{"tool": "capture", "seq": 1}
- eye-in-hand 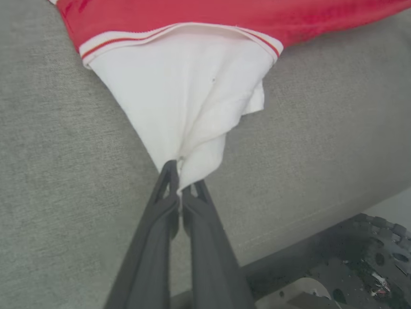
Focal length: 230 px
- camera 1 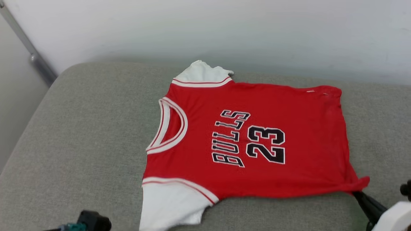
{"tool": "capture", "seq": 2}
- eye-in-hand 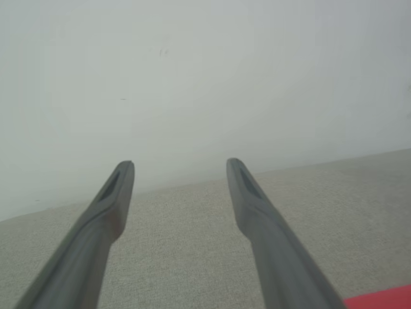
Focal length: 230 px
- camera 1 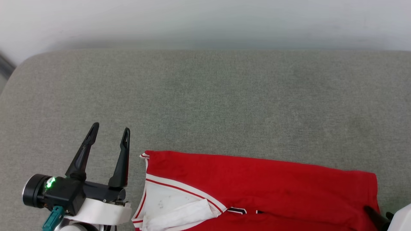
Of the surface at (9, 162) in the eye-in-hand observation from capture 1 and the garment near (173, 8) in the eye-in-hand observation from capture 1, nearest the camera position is the surface at (9, 162) in the eye-in-hand observation from capture 1.
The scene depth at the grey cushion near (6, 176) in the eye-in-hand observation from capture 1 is 0.146 meters.
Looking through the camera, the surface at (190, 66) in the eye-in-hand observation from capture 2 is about 0.546 meters away.
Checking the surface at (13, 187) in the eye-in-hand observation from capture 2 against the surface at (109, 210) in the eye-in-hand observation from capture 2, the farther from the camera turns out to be the surface at (13, 187) in the eye-in-hand observation from capture 2.
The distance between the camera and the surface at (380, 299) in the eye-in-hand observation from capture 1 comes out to 0.495 meters.
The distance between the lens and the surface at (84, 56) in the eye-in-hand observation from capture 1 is 0.170 meters.
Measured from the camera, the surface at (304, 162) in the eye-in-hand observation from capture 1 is 0.235 meters away.
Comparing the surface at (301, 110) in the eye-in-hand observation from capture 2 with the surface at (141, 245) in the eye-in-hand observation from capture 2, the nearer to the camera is the surface at (141, 245) in the eye-in-hand observation from capture 2.
